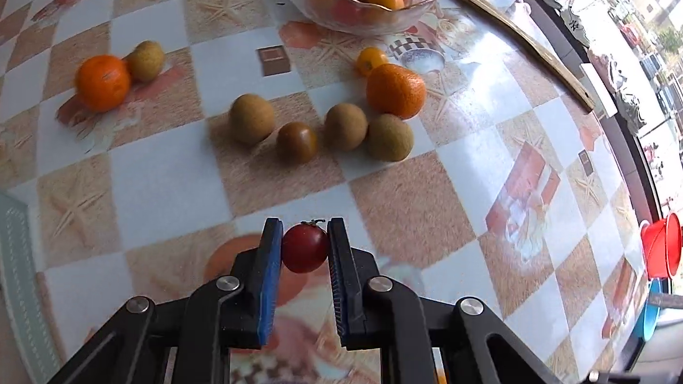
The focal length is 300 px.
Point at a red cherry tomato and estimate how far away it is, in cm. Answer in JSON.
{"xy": [305, 247], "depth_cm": 11.1}
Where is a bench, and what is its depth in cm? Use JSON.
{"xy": [398, 187], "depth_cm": 16.8}
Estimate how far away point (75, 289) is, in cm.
11.9
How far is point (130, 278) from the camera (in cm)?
12.9
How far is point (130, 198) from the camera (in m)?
0.147
